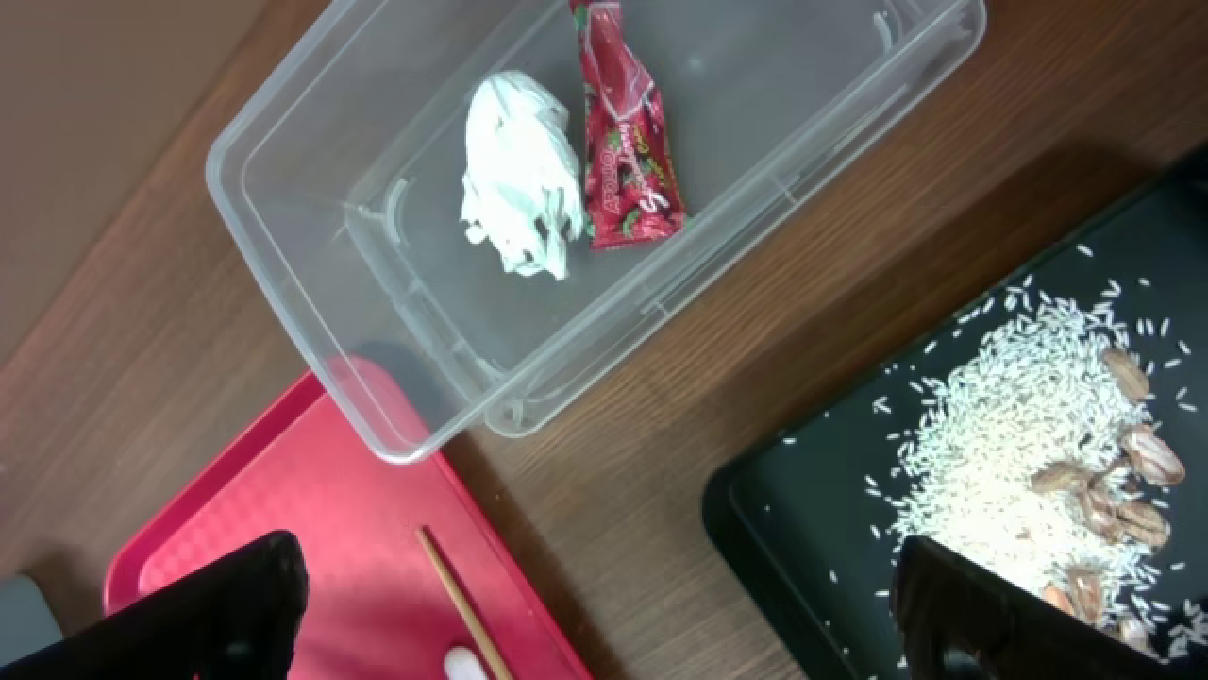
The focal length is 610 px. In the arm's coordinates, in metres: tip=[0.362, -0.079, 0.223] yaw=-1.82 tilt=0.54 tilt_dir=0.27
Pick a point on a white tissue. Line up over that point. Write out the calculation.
White tissue: pixel (521, 161)
Going straight down, the gripper lands at: (725, 420)
Offset right in the picture ≈ -0.101 m
Offset up in the picture ≈ 0.133 m
Picture right, in the arm's axes = (cos(yaw), sin(yaw)) = (cos(-1.82), sin(-1.82)) = (-0.247, -0.969)
Picture up, in the arm's axes = (-sin(yaw), cos(yaw)) = (0.969, -0.247)
Move = offset right · picture right + offset up · picture up = -0.101 · (-0.247, -0.969) + 0.133 · (0.969, -0.247) = (0.154, 0.065) m
Goal = tip + move = (0.362, -0.079) + (0.154, 0.065) = (0.516, -0.014) m
Distance to move = √(0.154² + 0.065²) = 0.167 m
Lined up before moving (within 0.02 m)? 0.167 ≥ 0.02, so no
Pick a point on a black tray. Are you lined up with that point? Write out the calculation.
Black tray: pixel (789, 509)
Going straight down, the gripper lands at: (725, 420)
Offset right in the picture ≈ 0.031 m
Offset up in the picture ≈ -0.043 m
Picture right, in the arm's axes = (cos(yaw), sin(yaw)) = (cos(-1.82), sin(-1.82)) = (-0.247, -0.969)
Picture up, in the arm's axes = (-sin(yaw), cos(yaw)) = (0.969, -0.247)
Move = offset right · picture right + offset up · picture up = 0.031 · (-0.247, -0.969) + (-0.043) · (0.969, -0.247) = (-0.049, -0.019) m
Goal = tip + move = (0.362, -0.079) + (-0.049, -0.019) = (0.313, -0.098) m
Distance to move = √((-0.049)² + (-0.019)²) = 0.053 m
Lined up (within 0.02 m)? 0.053 ≥ 0.02, so no
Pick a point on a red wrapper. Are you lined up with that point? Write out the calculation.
Red wrapper: pixel (631, 187)
Going straight down, the gripper lands at: (725, 420)
Offset right in the picture ≈ -0.046 m
Offset up in the picture ≈ 0.118 m
Picture right, in the arm's axes = (cos(yaw), sin(yaw)) = (cos(-1.82), sin(-1.82)) = (-0.247, -0.969)
Picture up, in the arm's axes = (-sin(yaw), cos(yaw)) = (0.969, -0.247)
Move = offset right · picture right + offset up · picture up = -0.046 · (-0.247, -0.969) + 0.118 · (0.969, -0.247) = (0.126, 0.015) m
Goal = tip + move = (0.362, -0.079) + (0.126, 0.015) = (0.488, -0.064) m
Distance to move = √(0.126² + 0.015²) = 0.127 m
Lined up (within 0.02 m)? 0.127 ≥ 0.02, so no
